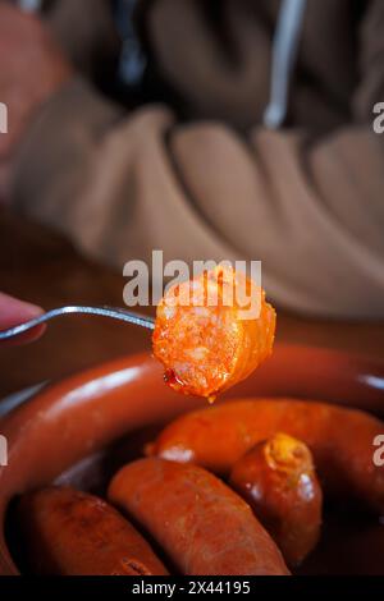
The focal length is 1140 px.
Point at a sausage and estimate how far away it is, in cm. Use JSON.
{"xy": [196, 519], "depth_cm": 37.7}
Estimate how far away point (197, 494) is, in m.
0.386
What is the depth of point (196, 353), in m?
0.403
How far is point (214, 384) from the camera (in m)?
0.400
